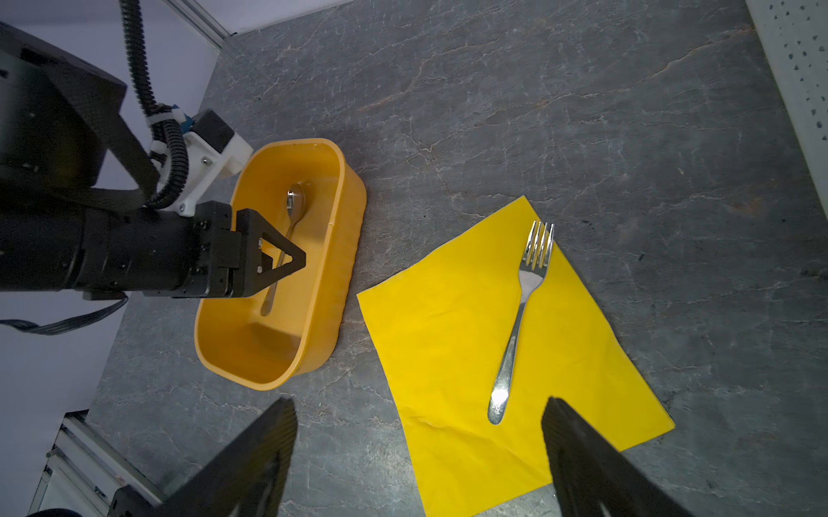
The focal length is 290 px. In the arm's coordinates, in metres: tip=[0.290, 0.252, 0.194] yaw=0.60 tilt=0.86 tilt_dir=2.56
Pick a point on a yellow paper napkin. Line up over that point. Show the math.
Yellow paper napkin: pixel (447, 335)
Where the gripper would land: (497, 371)
Error right in the image ≈ -0.043 m
Error up in the image ≈ 0.029 m
Image right, in the arm's axes = (cos(yaw), sin(yaw)) = (cos(0.60), sin(0.60)) = (0.825, 0.565)
Image up, in the arm's axes = (-sin(yaw), cos(yaw)) = (-0.565, 0.825)
Move = error right · image right + error up · image up = -0.043 · (0.825, 0.565) + 0.029 · (-0.565, 0.825) = (-0.052, 0.000) m
Target = tip + move = (0.290, 0.252) + (-0.052, 0.000) = (0.238, 0.252) m
Distance to move = √((-0.052)² + 0.000²) = 0.052 m
Lined up before the move (within 0.02 m)? 0.052 ≥ 0.02, so no
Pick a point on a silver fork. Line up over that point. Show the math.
Silver fork: pixel (520, 322)
Where the gripper would land: (497, 371)
Error right in the image ≈ 0.023 m
Error up in the image ≈ 0.037 m
Image right, in the arm's axes = (cos(yaw), sin(yaw)) = (cos(0.60), sin(0.60)) = (0.825, 0.565)
Image up, in the arm's axes = (-sin(yaw), cos(yaw)) = (-0.565, 0.825)
Move = error right · image right + error up · image up = 0.023 · (0.825, 0.565) + 0.037 · (-0.565, 0.825) = (-0.002, 0.044) m
Target = tip + move = (0.290, 0.252) + (-0.002, 0.044) = (0.288, 0.296) m
Distance to move = √((-0.002)² + 0.044²) = 0.044 m
Lined up before the move (within 0.02 m)? 0.044 ≥ 0.02, so no
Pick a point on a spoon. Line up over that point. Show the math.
Spoon: pixel (297, 205)
Where the gripper would land: (497, 371)
Error right in the image ≈ -0.238 m
Error up in the image ≈ 0.187 m
Image right, in the arm's axes = (cos(yaw), sin(yaw)) = (cos(0.60), sin(0.60)) = (0.825, 0.565)
Image up, in the arm's axes = (-sin(yaw), cos(yaw)) = (-0.565, 0.825)
Move = error right · image right + error up · image up = -0.238 · (0.825, 0.565) + 0.187 · (-0.565, 0.825) = (-0.302, 0.020) m
Target = tip + move = (0.290, 0.252) + (-0.302, 0.020) = (-0.012, 0.272) m
Distance to move = √((-0.302)² + 0.020²) = 0.303 m
Lined up before the move (within 0.02 m)? 0.303 ≥ 0.02, so no
